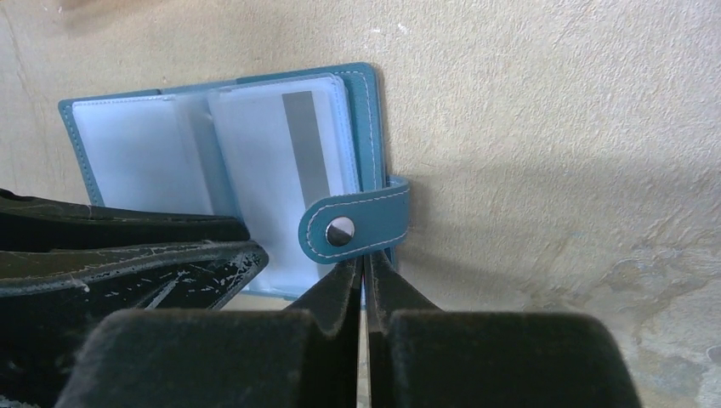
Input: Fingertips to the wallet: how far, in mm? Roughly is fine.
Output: Something like 63 millimeters.
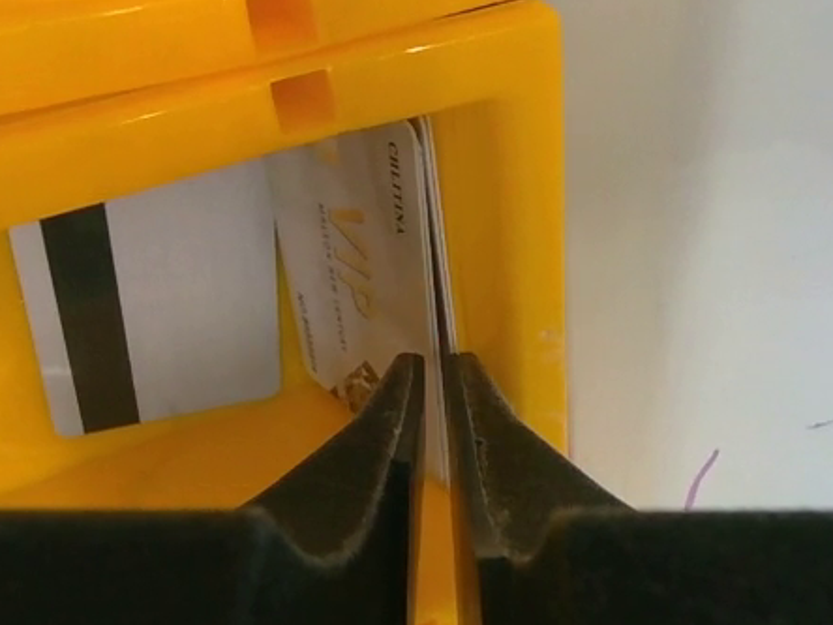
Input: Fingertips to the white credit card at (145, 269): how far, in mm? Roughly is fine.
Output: Something like 70 millimeters.
